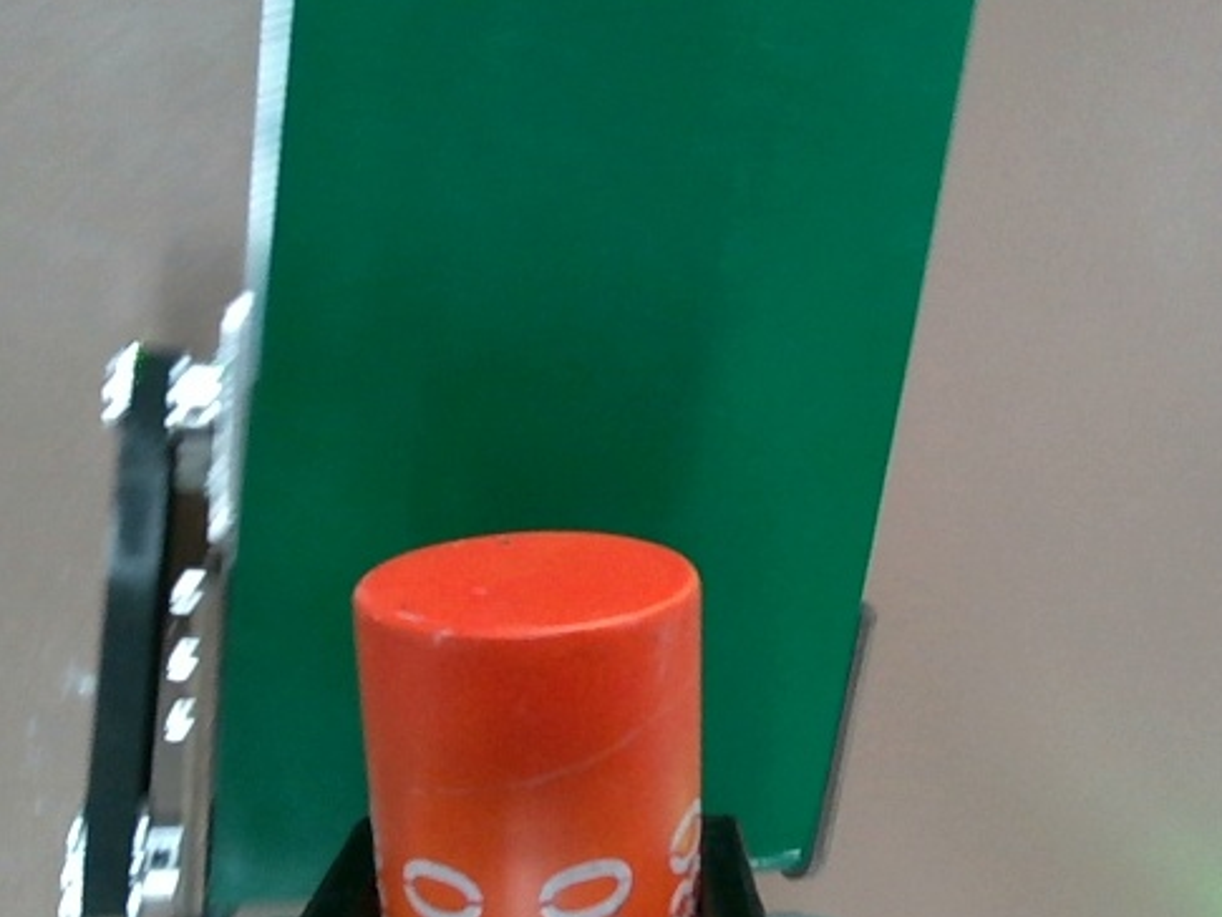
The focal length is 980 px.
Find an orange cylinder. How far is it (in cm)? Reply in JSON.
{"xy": [532, 663], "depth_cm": 11.2}
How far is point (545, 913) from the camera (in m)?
0.119
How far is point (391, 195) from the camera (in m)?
0.191
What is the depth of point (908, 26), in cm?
21.5
